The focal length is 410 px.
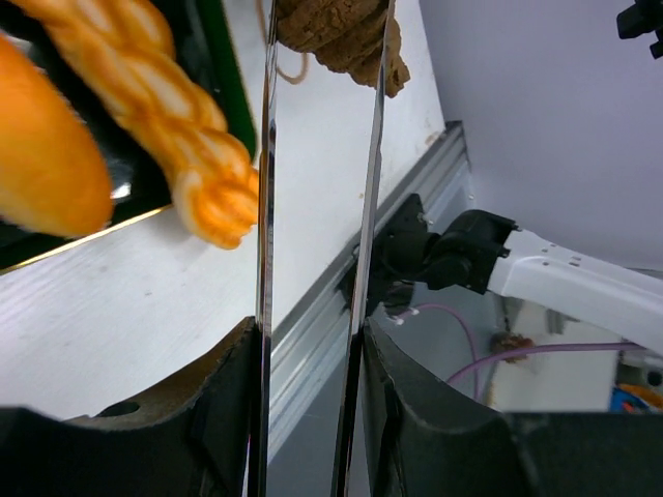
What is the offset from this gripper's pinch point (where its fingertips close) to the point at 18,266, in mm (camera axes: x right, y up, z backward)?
(-161, 17, -62)

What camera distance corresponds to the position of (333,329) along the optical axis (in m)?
0.459

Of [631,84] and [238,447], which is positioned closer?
[238,447]

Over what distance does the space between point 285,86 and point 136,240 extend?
19.8cm

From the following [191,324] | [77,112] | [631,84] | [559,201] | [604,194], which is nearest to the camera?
[77,112]

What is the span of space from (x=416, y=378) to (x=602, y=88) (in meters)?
0.618

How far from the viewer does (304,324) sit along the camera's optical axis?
16.62 inches

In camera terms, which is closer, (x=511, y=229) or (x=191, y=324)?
(x=191, y=324)

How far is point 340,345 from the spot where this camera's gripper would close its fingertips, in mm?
335

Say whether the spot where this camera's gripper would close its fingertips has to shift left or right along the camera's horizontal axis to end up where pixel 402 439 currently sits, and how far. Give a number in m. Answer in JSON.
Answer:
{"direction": "right", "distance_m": 0.018}

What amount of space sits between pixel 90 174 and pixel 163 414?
18.0 cm

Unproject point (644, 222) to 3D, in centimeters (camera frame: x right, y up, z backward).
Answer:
(47.5, 4.6, -61.7)

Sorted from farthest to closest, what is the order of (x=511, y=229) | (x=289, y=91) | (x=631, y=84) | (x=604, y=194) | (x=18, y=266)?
(x=604, y=194) → (x=631, y=84) → (x=511, y=229) → (x=289, y=91) → (x=18, y=266)

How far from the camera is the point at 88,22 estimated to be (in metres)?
0.216

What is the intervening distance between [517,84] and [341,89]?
316mm

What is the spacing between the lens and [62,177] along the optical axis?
0.193 m

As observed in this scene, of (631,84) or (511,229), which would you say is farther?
(631,84)

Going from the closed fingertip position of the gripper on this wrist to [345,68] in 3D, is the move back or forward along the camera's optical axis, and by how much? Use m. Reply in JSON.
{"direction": "forward", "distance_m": 0.063}

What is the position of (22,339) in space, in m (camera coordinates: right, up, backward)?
(-0.185, -0.051, -0.233)

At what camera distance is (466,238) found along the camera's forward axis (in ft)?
1.386

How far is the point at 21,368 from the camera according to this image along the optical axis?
0.234 m

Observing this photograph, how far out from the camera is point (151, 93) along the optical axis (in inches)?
9.52

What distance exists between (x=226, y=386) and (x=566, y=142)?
0.672 meters

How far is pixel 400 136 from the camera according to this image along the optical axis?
1.793ft

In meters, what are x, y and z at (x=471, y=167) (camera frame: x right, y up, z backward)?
(0.242, 0.153, -0.727)

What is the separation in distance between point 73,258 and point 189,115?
0.379ft

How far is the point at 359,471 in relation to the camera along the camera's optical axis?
1.670 feet
